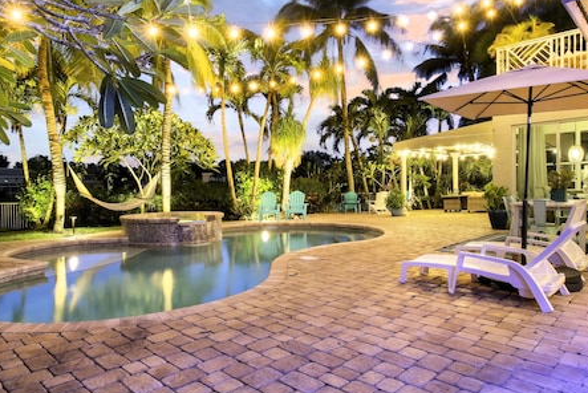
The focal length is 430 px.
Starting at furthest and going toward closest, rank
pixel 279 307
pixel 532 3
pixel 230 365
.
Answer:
pixel 532 3 → pixel 279 307 → pixel 230 365

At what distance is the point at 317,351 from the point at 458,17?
10.6m

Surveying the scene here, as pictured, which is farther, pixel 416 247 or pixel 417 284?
pixel 416 247

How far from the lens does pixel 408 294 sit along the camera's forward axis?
16.6 feet

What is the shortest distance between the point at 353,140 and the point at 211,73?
13.0 m

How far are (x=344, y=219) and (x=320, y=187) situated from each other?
13.6 feet

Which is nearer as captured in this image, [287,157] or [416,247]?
[416,247]

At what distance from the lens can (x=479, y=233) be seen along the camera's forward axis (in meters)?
10.2

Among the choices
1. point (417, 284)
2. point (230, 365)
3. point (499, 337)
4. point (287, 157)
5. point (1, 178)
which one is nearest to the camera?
point (230, 365)

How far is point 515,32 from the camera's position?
16202 millimetres

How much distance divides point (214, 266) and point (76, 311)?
3.10 m

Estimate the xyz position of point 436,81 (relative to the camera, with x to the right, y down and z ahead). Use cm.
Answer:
(901, -733, 2794)

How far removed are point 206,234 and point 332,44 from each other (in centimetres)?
1183

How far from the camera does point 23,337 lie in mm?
3638

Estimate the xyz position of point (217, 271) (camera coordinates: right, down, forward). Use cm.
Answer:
(-142, 138, 780)

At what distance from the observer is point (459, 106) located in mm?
6161

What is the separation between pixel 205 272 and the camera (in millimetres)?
7694

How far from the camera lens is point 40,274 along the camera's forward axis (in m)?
7.30

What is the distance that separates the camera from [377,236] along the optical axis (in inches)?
410

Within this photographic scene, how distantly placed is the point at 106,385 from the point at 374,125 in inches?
803

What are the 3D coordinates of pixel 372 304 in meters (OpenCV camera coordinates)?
(0.83, 1.15, 4.62)

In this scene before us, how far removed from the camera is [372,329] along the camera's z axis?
3852 millimetres
